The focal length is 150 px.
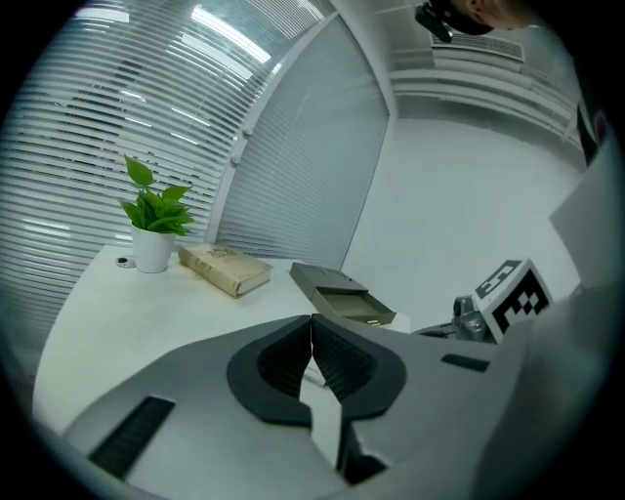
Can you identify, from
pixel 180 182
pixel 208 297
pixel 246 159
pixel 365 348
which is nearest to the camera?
pixel 365 348

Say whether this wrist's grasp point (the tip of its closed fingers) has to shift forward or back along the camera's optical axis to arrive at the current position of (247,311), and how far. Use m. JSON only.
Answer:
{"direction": "forward", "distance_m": 0.154}

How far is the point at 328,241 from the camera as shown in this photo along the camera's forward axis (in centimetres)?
102.1

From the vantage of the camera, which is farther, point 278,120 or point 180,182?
point 278,120

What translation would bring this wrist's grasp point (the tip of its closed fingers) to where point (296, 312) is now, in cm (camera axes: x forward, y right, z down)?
(21.0, -4.4, 9.8)

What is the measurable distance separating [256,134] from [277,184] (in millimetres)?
210

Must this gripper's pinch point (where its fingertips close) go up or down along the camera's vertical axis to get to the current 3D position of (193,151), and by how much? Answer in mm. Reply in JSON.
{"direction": "up", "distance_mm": 329}

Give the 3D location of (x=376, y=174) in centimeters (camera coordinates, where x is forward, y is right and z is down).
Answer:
(123.6, 60.5, -68.6)

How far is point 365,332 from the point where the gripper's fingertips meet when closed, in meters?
0.041

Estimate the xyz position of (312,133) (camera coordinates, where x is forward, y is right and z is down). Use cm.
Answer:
(59.8, 0.0, -54.4)

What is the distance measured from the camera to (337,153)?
778 millimetres

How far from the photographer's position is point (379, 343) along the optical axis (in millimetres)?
64

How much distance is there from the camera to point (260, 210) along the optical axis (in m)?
0.562

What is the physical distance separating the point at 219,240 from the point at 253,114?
452 millimetres

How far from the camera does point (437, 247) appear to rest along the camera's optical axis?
0.999 m

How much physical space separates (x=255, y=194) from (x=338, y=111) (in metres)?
0.691

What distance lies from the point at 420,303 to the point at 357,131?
4.685 feet

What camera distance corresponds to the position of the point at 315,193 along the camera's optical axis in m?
0.767

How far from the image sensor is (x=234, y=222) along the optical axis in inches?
19.64

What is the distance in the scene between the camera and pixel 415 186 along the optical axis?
42.86 inches

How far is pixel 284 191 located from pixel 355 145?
2.260 feet

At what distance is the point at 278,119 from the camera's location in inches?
18.17

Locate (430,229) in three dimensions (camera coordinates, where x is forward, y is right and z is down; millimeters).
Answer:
(1029, 983, -152)

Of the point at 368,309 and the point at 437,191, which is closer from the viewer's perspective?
the point at 368,309

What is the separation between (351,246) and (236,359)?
4.329 feet

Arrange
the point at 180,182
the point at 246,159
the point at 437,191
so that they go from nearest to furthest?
the point at 180,182, the point at 246,159, the point at 437,191

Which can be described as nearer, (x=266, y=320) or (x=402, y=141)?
(x=266, y=320)
